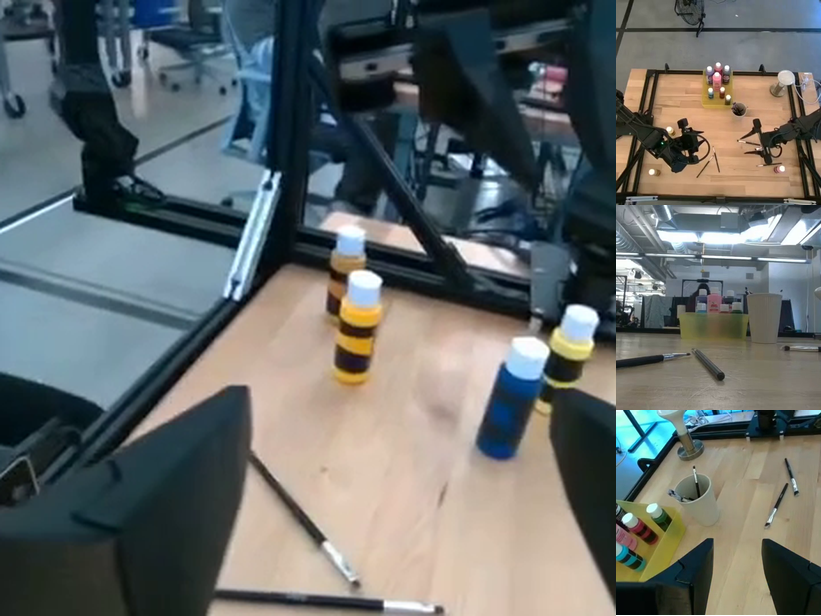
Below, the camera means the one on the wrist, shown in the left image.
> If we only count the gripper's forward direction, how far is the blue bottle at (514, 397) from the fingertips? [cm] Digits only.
28.0
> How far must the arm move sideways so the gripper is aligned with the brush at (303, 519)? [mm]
left by 44
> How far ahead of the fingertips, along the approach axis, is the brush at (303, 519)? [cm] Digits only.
21.1
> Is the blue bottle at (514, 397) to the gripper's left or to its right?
right
